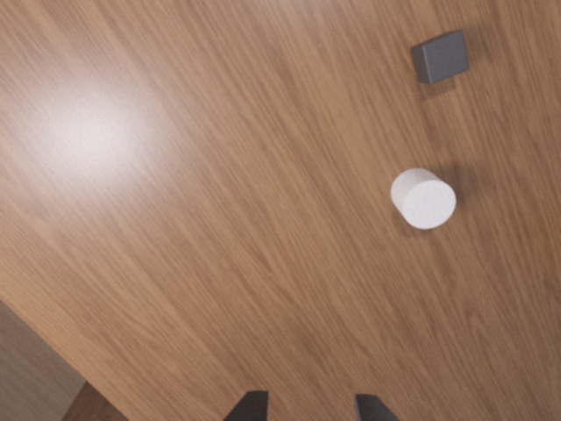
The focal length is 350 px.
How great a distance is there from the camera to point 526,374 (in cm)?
34.6

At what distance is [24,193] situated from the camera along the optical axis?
11.10 inches

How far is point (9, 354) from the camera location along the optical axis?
1.55 meters

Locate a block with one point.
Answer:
(440, 57)

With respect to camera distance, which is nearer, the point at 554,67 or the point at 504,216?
the point at 554,67

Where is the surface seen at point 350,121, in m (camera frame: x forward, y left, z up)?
(0.254, -0.051, 0.065)

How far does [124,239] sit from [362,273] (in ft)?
0.68

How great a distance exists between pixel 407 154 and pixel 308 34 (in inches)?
4.43

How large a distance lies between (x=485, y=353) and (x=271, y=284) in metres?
0.22

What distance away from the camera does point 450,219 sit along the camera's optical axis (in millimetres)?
283

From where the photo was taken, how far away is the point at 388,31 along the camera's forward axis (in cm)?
23.1

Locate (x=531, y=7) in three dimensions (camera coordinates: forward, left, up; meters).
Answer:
(0.224, -0.162, 0.131)

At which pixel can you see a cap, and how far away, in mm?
(422, 198), 243 mm

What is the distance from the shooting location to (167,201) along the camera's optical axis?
0.28m

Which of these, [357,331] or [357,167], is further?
[357,331]

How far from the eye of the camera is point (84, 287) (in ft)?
1.04

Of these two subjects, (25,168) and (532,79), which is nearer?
(532,79)

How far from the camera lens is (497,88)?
0.24 m

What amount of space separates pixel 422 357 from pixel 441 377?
3.5 cm
